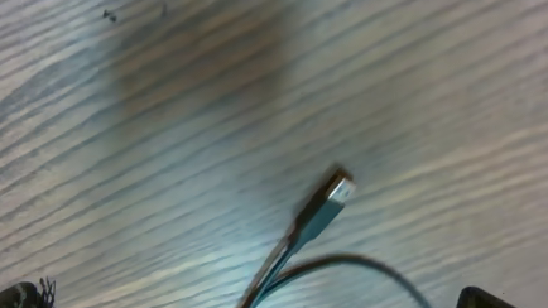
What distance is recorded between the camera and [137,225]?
0.211 m

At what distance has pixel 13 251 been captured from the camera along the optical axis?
0.678ft

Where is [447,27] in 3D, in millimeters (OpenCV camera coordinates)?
(81, -59, 195)

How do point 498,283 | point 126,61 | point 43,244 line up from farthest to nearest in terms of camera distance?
point 498,283, point 43,244, point 126,61

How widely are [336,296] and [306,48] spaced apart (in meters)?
0.148

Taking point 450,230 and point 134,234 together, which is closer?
point 134,234

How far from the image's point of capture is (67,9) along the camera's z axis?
0.552 ft

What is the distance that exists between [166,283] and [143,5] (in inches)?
5.80

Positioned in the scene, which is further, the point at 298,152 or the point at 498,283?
the point at 498,283

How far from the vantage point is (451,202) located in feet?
0.764

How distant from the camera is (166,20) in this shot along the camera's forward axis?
17.6 cm

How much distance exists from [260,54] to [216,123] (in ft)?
0.126

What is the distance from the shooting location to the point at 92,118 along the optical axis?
0.187 metres

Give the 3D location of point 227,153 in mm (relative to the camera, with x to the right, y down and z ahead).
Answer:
(-23, 0, 203)

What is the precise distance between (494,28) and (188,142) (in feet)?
0.511

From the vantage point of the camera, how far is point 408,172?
0.727 ft

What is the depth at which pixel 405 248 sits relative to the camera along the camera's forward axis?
24.1 centimetres

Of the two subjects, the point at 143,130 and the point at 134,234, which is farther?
the point at 134,234

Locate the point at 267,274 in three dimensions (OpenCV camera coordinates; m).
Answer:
(-0.004, 0.069, 0.235)

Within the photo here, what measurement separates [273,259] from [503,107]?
0.477ft

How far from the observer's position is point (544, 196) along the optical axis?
24.0 centimetres

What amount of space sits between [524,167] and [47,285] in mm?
271

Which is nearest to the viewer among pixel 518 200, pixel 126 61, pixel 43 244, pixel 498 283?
pixel 126 61
